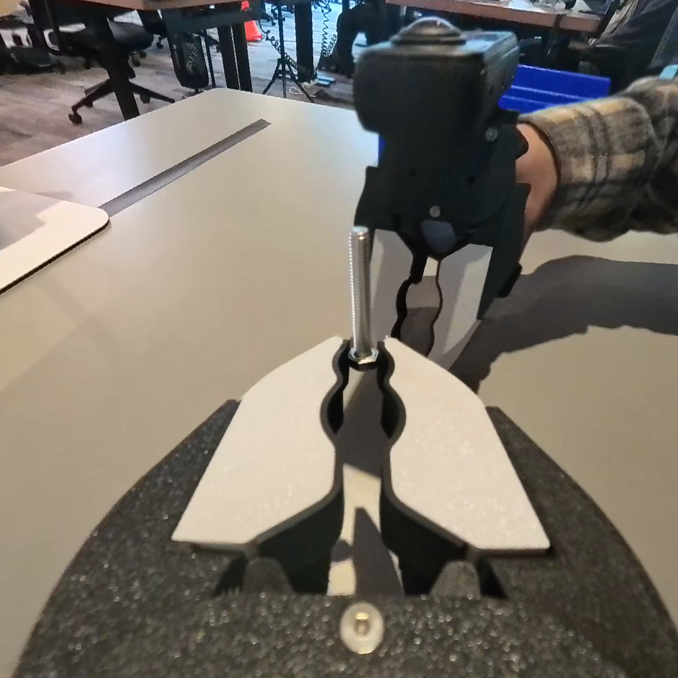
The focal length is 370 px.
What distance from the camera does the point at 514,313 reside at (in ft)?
1.01

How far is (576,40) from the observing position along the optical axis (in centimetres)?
143.9

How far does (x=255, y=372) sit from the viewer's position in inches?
10.00

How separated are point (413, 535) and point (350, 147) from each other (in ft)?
1.98

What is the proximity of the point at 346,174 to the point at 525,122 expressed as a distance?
304 mm

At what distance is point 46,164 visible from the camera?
18.93 inches

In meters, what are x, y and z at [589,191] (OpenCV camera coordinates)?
(0.158, -0.091, 0.231)

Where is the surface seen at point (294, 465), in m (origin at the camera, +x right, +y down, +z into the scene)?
(-0.009, 0.027, 0.076)

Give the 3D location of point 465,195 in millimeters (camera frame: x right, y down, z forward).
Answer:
(67, -73, 196)

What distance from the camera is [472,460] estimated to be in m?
0.08

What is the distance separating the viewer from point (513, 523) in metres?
0.06

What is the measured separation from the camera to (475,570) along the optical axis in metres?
0.06

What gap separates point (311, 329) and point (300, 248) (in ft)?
0.39

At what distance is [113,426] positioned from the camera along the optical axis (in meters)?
0.22

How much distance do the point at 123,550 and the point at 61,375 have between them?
23.4cm

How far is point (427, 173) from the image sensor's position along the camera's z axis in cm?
20.2

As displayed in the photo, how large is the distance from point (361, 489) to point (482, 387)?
113mm

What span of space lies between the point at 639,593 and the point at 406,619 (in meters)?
0.04
